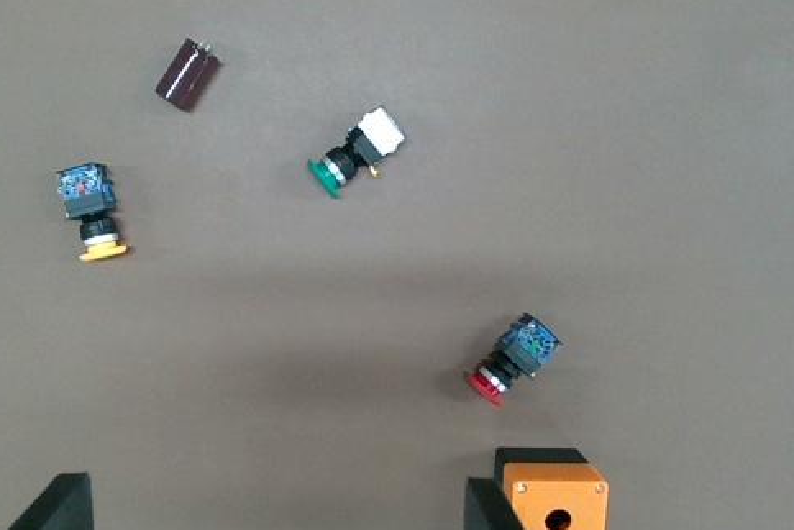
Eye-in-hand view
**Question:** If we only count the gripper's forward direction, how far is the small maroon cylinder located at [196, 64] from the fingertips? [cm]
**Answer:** About 36.7 centimetres.

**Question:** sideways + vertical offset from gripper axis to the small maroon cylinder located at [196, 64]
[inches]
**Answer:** 3.5 inches to the left, 6.9 inches up.

